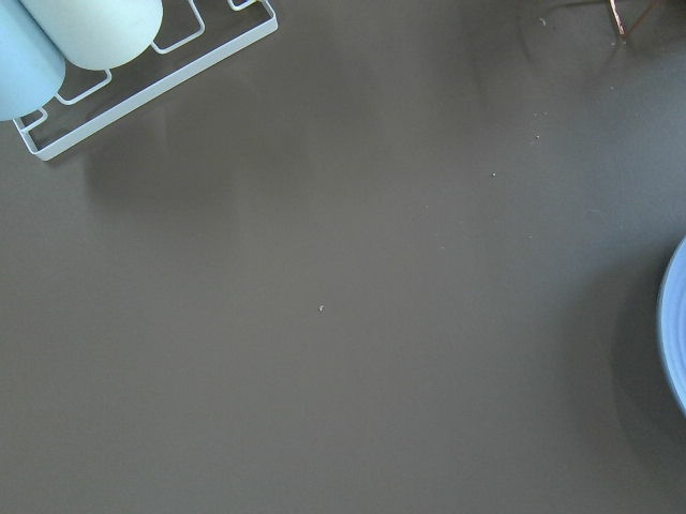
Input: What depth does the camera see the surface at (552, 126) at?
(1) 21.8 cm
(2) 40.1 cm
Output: 2
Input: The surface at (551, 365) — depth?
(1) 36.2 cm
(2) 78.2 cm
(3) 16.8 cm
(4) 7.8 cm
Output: 1
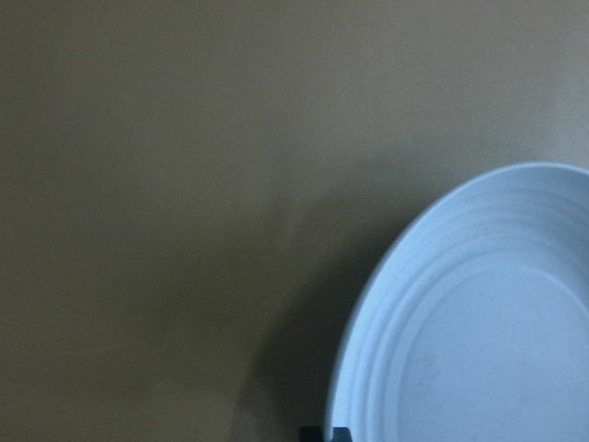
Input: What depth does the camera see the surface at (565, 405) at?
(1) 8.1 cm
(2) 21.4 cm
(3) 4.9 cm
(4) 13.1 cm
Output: 2
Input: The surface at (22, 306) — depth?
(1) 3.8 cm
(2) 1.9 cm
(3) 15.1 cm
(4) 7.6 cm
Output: 3
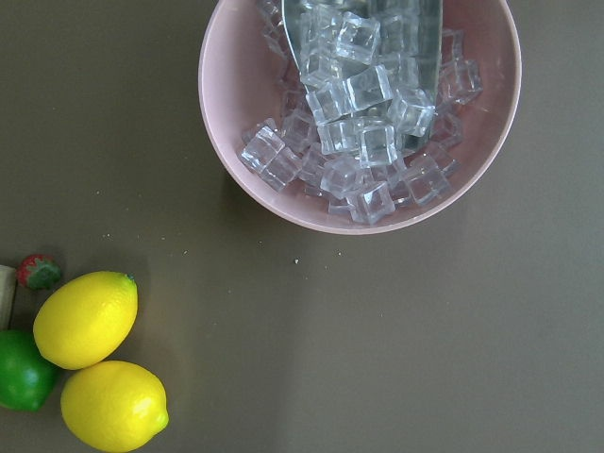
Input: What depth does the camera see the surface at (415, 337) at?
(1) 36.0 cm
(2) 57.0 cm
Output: 1
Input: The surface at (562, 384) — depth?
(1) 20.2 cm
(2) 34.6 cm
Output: 2
